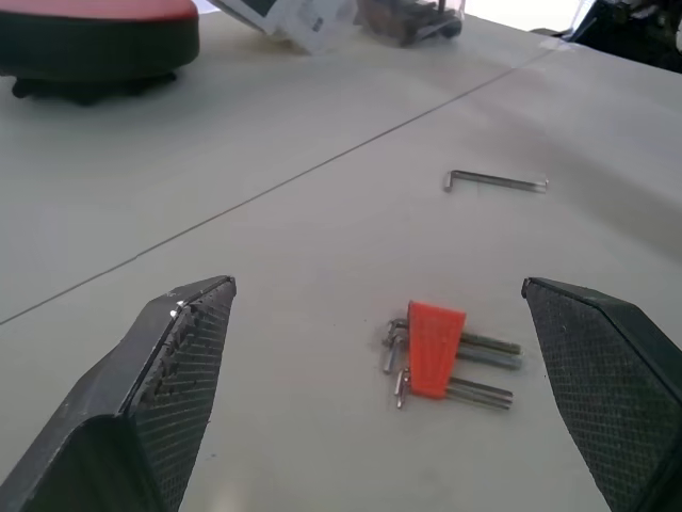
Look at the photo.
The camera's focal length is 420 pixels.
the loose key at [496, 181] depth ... 32 centimetres
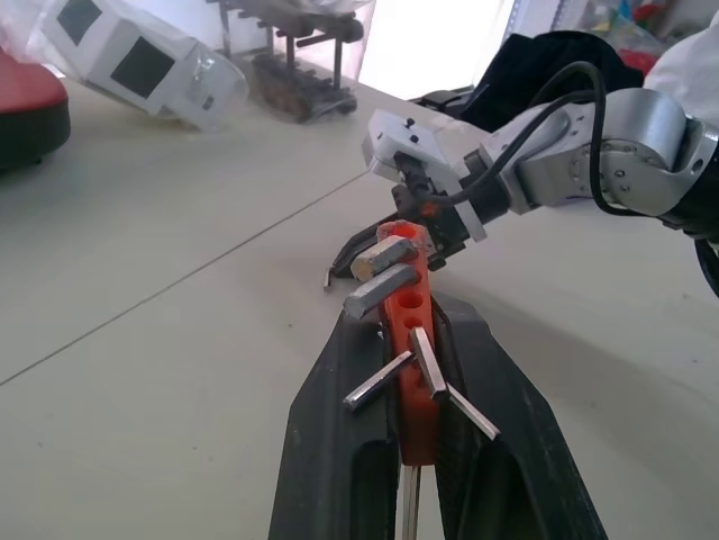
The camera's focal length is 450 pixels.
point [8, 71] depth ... 35 centimetres
